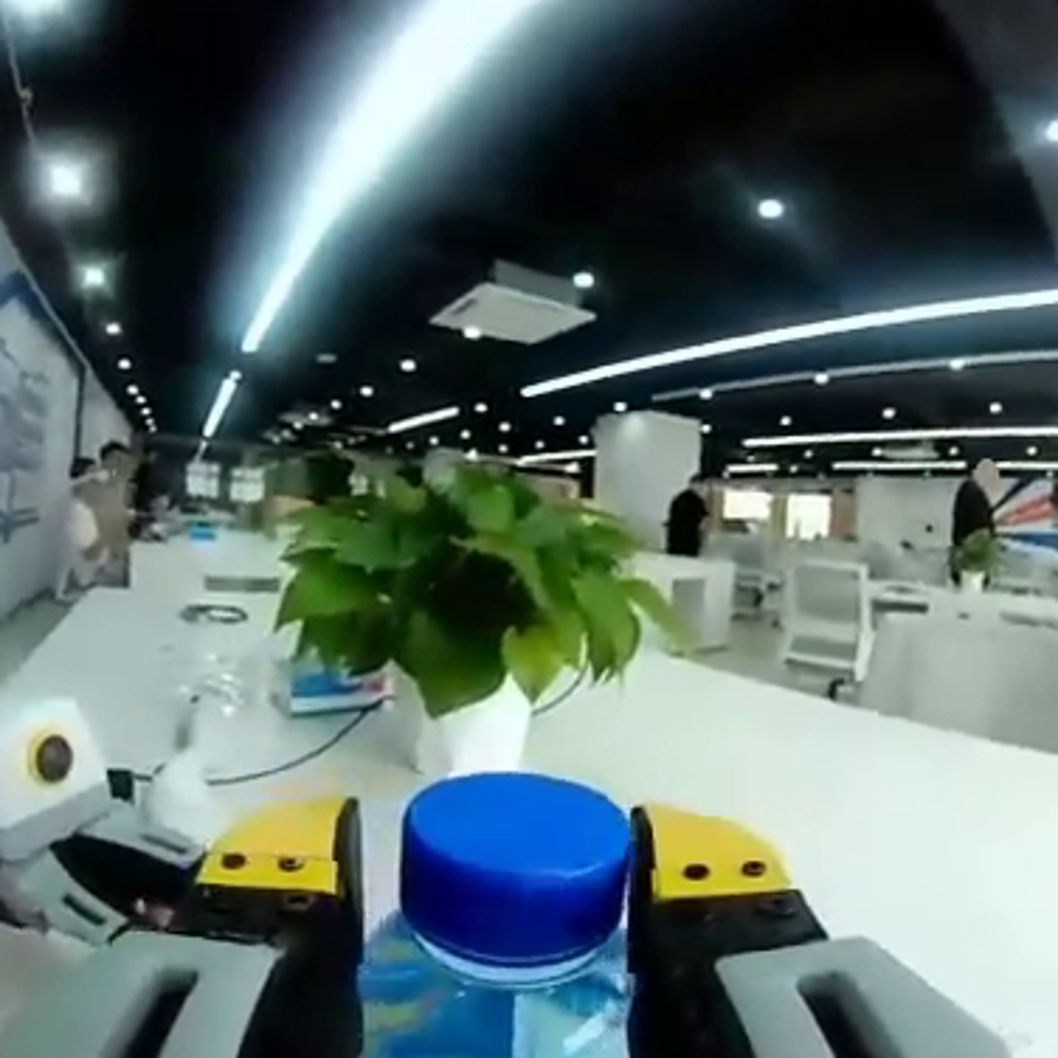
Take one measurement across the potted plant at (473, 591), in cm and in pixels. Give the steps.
Physical size ~ 25.8 cm
Opposite edges: (363, 674), (587, 507)
Size in pixels = sqrt((587 - 363)**2 + (674 - 507)**2) = 279 px
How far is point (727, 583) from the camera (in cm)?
427.4
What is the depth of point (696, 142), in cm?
219.8
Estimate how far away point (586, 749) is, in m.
0.679
